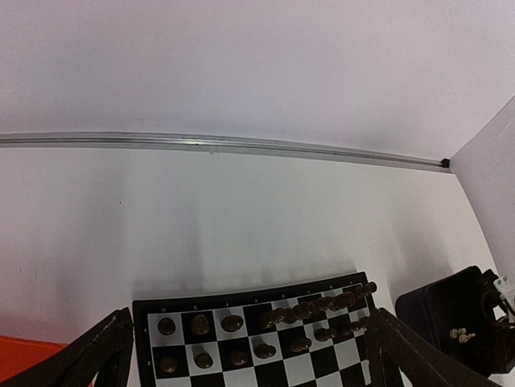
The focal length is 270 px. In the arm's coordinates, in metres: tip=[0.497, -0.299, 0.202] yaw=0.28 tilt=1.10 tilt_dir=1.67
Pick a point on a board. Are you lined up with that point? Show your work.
Board: at (333, 363)
Spot straight below the gripper: (190, 347)
Offset right in the picture: about 0.156 m
Offset up in the picture: about -0.019 m
Picture right, in the arm's axes = (cos(yaw), sin(yaw)) = (cos(0.28), sin(0.28)) = (0.961, 0.276)
Picture up, in the arm's axes = (-sin(yaw), cos(yaw)) = (-0.276, 0.961)
Move = offset right * picture right + offset up * picture up = 0.156 * (0.961, 0.276) + (-0.019) * (-0.276, 0.961) = (0.155, 0.025) m
New position = tip + move = (0.497, -0.299) + (0.155, 0.025) = (0.652, -0.274) m
Length of the move = sqrt(0.155^2 + 0.025^2) = 0.157 m
Lined up (within 0.02 m)? 0.157 >= 0.02, so no
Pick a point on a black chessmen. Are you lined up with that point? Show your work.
Black chessmen: at (231, 322)
Spot straight below the gripper: (190, 347)
Offset right in the picture: about 0.038 m
Offset up in the picture: about 0.028 m
Picture right, in the arm's axes = (cos(yaw), sin(yaw)) = (cos(0.28), sin(0.28)) = (0.961, 0.276)
Picture up, in the arm's axes = (-sin(yaw), cos(yaw)) = (-0.276, 0.961)
Move = offset right * picture right + offset up * picture up = 0.038 * (0.961, 0.276) + 0.028 * (-0.276, 0.961) = (0.029, 0.037) m
New position = tip + move = (0.497, -0.299) + (0.029, 0.037) = (0.526, -0.262) m
Length of the move = sqrt(0.029^2 + 0.037^2) = 0.047 m
Lined up (within 0.02 m)? 0.047 >= 0.02, so no
